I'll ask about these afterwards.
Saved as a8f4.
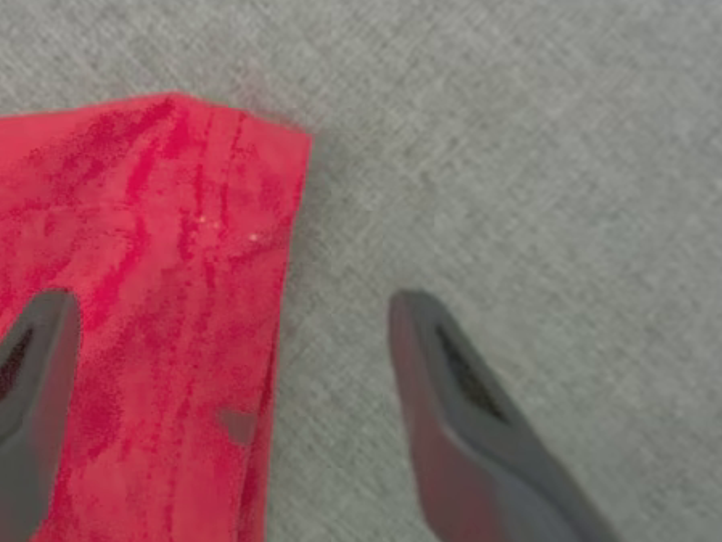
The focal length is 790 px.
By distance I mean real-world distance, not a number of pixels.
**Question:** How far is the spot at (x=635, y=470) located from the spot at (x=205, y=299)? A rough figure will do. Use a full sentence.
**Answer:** The estimated distance from the spot at (x=205, y=299) to the spot at (x=635, y=470) is 94 mm.

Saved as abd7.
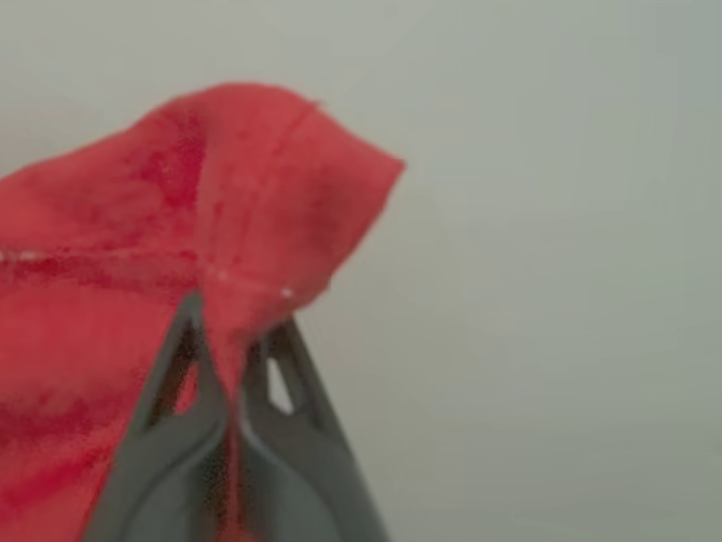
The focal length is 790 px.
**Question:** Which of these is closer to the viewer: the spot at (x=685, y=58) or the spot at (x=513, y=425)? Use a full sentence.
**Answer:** When the spot at (x=685, y=58) and the spot at (x=513, y=425) are compared by distance to the camera, the closer is the spot at (x=685, y=58).

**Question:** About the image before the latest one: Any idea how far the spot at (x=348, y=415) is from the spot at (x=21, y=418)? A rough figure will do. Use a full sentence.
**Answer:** Going straight from the spot at (x=348, y=415) to the spot at (x=21, y=418) covers 84 mm.

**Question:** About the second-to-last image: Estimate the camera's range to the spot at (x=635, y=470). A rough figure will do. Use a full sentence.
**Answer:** The camera is separated from the spot at (x=635, y=470) by 170 mm.

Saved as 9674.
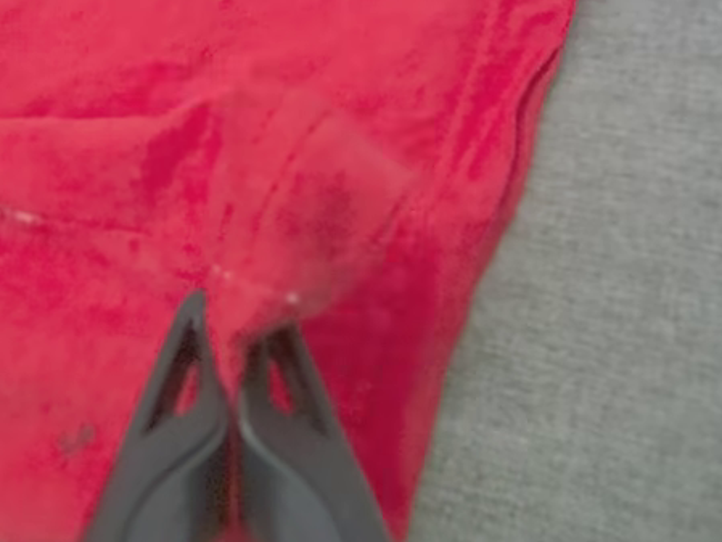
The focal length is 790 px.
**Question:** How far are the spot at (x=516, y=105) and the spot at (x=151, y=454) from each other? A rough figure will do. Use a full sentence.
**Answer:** distance from the spot at (x=516, y=105) to the spot at (x=151, y=454) is roughly 123 mm

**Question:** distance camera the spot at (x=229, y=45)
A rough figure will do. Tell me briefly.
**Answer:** The depth at the spot at (x=229, y=45) is 185 mm.

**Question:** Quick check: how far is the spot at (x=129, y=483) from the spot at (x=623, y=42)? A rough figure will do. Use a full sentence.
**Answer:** The distance from the spot at (x=129, y=483) to the spot at (x=623, y=42) is 153 mm.

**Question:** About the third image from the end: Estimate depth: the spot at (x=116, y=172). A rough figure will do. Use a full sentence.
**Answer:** In camera coordinates, the spot at (x=116, y=172) has a depth of 141 mm.

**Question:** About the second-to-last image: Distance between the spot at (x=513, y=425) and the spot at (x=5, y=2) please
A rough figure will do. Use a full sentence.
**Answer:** Going straight from the spot at (x=513, y=425) to the spot at (x=5, y=2) covers 243 mm.

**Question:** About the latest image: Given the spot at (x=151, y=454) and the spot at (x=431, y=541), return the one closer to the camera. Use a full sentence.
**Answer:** Of the spot at (x=151, y=454) and the spot at (x=431, y=541), nearest the camera position is the spot at (x=151, y=454).

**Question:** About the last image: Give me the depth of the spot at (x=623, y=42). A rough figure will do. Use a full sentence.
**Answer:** The distance between the lens and the spot at (x=623, y=42) is 182 mm.

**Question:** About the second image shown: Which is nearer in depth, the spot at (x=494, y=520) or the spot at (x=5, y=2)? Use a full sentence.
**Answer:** Comparing how far the spot at (x=494, y=520) and the spot at (x=5, y=2) are from the camera, the nearer is the spot at (x=5, y=2).

